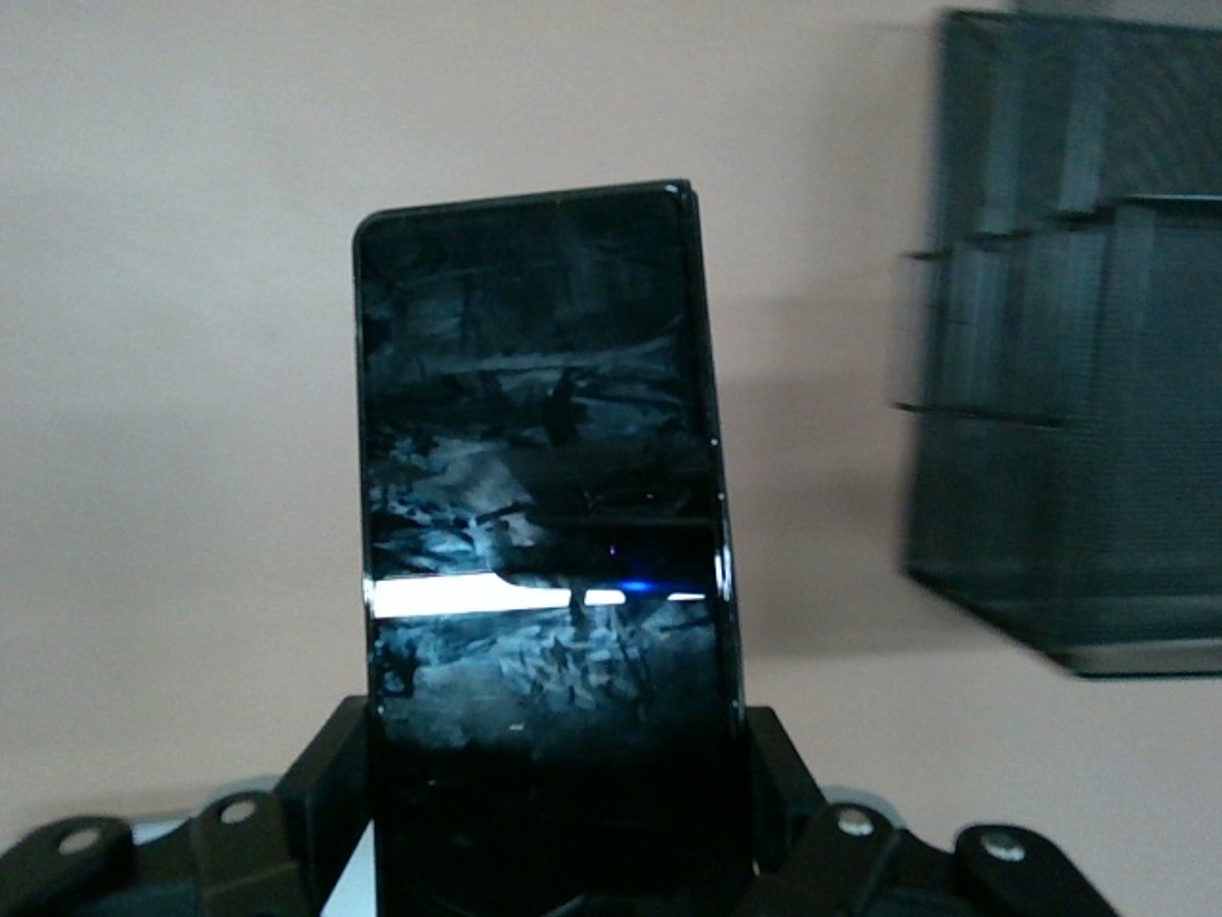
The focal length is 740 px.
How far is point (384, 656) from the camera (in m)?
0.143
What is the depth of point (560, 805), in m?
0.137
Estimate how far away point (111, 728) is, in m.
0.412
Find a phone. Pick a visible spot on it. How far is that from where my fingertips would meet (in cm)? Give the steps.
Where the fingertips would meet: pixel (567, 730), depth ≈ 16.4 cm
Phone: pixel (558, 669), depth ≈ 14.0 cm
Ahead = object depth − fingertip depth = 14.0 − 16.4 = -2.4 cm
Right of the fingertips ≈ 0.0 cm
Down from the fingertips ≈ -2.0 cm
Distance = √(ahead² + right² + down²) = √((-2.4)² + 0.0² + (-2.0)²) = 3.1 cm
